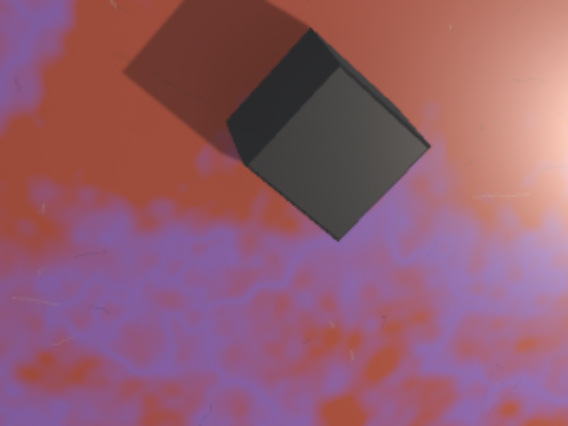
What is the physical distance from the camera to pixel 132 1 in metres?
0.210

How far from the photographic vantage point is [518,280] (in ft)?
0.831

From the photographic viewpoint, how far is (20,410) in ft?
0.797

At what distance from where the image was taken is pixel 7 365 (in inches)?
9.35

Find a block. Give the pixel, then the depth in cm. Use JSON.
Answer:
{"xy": [325, 136], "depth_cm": 20.1}
